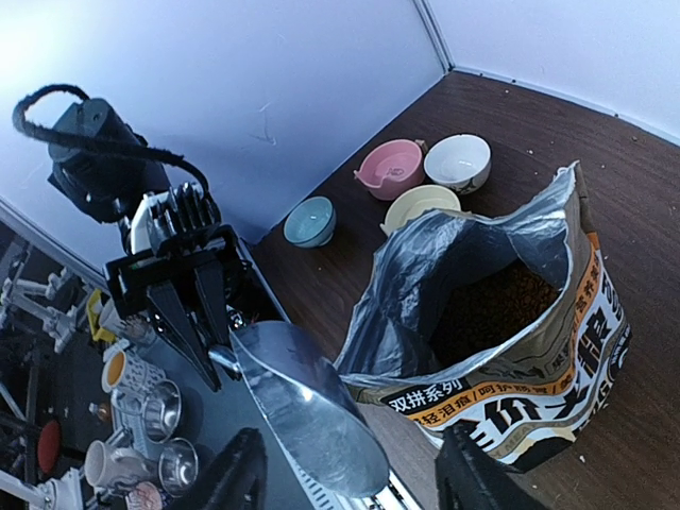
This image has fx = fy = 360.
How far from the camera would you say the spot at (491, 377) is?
Looking through the camera, the spot at (491, 377) is about 19.6cm away.
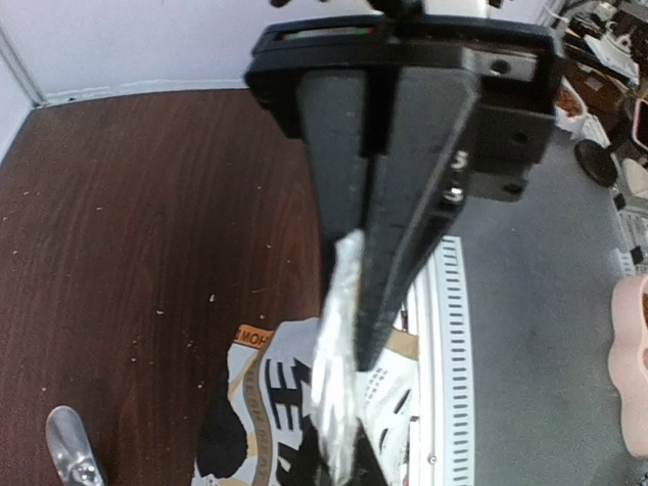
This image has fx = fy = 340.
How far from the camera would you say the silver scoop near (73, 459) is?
Looking through the camera, the silver scoop near (73, 459) is about 25.9cm away.
